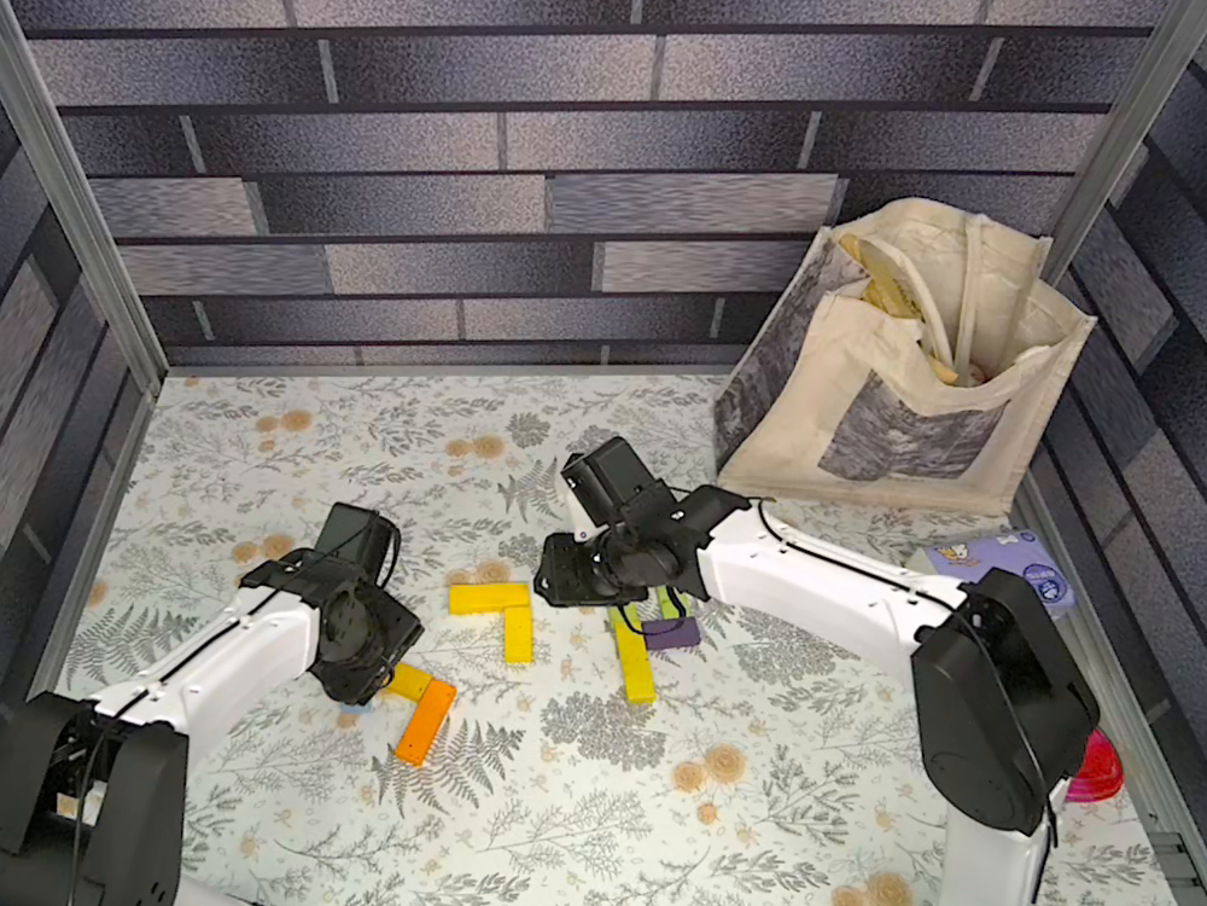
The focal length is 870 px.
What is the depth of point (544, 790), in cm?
87.1
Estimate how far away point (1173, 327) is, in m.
0.920
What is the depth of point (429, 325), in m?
1.223
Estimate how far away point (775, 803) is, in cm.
86.2
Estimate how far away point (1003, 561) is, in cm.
96.9
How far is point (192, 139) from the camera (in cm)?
100.2
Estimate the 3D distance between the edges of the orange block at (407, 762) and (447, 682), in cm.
8.8
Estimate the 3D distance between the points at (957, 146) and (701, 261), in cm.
31.9
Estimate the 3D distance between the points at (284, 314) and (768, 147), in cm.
66.2
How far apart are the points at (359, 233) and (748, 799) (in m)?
0.790
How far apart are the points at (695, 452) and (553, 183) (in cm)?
38.7
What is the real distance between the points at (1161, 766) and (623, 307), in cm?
80.9
